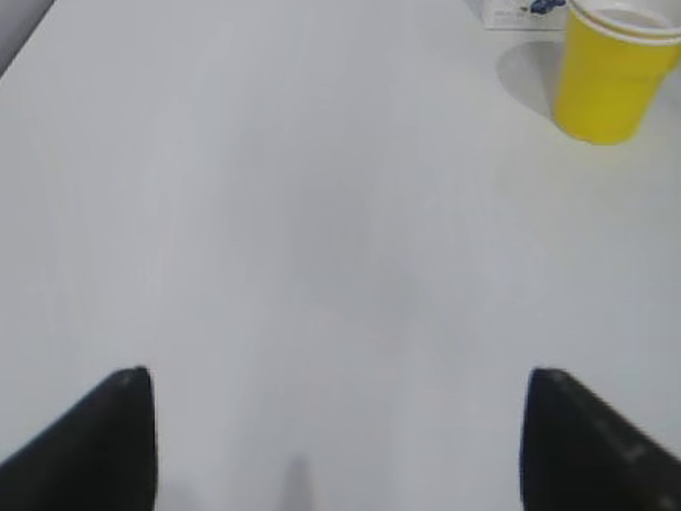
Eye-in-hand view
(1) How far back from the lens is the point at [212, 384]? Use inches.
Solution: 12.8 inches
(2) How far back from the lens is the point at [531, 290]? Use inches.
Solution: 14.3 inches
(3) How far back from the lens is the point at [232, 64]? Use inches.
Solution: 18.5 inches
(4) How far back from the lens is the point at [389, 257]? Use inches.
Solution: 14.7 inches
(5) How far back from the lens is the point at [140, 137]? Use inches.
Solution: 16.6 inches
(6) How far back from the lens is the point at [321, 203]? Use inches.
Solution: 15.5 inches
